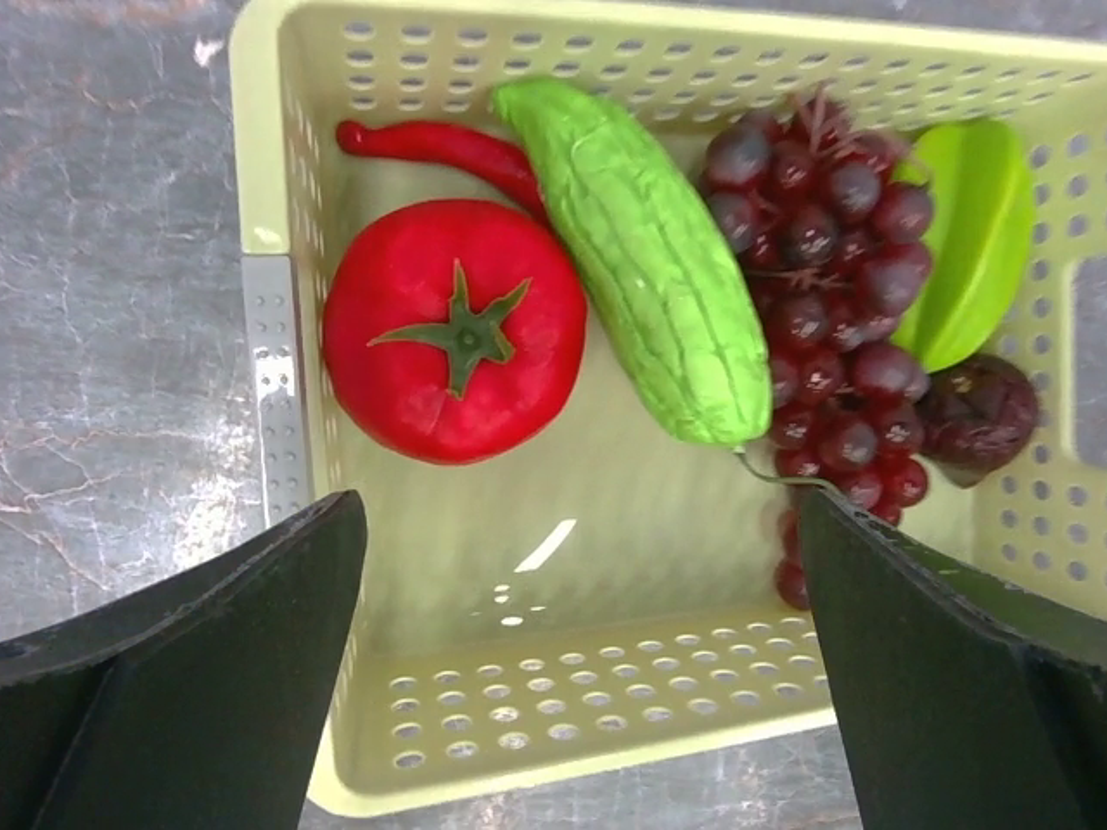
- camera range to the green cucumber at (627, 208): 211 mm
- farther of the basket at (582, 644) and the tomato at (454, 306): the basket
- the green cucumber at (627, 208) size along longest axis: 117 mm
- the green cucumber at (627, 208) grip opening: 42 mm
